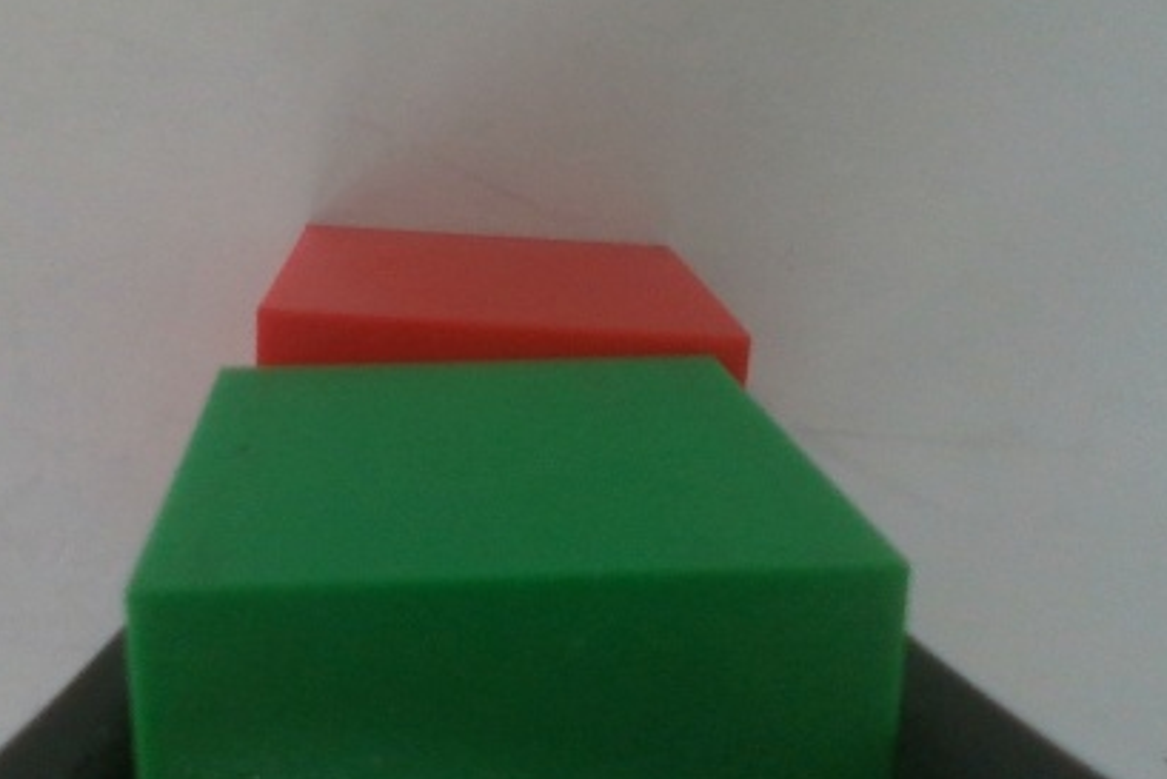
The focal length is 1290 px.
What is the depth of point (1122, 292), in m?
0.180
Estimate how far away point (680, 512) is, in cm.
9.5
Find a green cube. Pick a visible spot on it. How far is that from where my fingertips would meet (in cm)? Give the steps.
Where the fingertips would meet: pixel (508, 703), depth ≈ 11.9 cm
Green cube: pixel (517, 592), depth ≈ 8.3 cm
Ahead = object depth - fingertip depth = 8.3 - 11.9 = -3.6 cm
Right of the fingertips ≈ -0.1 cm
Down from the fingertips ≈ -1.7 cm
Straight-line distance = √(ahead² + right² + down²) = √((-3.6)² + (-0.1)² + (-1.7)²) = 4.0 cm
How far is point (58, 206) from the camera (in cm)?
16.8
